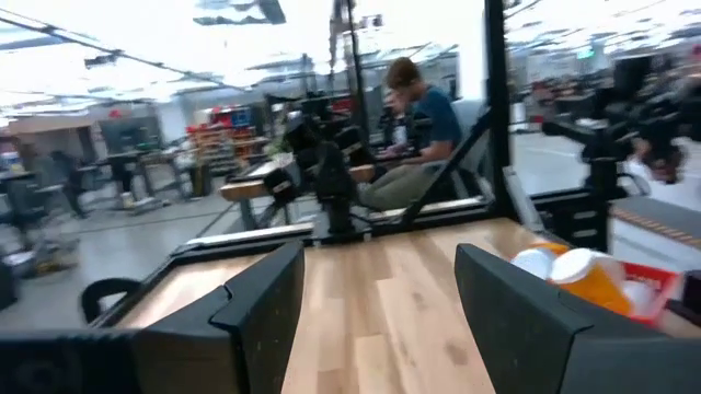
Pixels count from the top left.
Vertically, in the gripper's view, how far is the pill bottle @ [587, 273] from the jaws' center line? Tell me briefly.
Target offset 0.125 meters down.

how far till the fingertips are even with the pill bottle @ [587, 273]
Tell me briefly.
That'd be 0.197 meters.

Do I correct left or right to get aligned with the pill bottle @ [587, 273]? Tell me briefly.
Looks like right.

